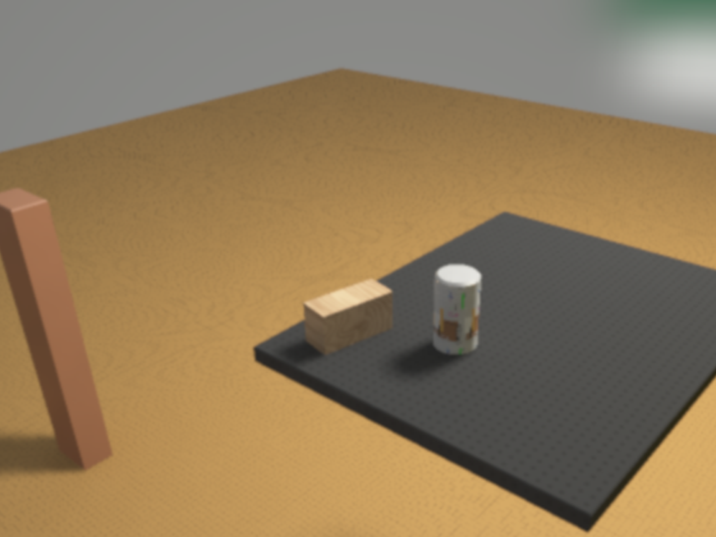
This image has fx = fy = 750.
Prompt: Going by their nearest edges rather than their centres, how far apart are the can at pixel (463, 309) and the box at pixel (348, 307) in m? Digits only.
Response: 0.075

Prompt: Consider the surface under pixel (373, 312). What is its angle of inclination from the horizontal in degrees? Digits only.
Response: 90

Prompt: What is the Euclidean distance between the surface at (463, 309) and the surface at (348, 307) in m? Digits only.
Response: 0.171

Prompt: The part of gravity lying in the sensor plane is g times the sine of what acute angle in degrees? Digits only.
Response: 64

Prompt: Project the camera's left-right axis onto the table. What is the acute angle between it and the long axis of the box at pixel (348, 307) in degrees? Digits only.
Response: 36

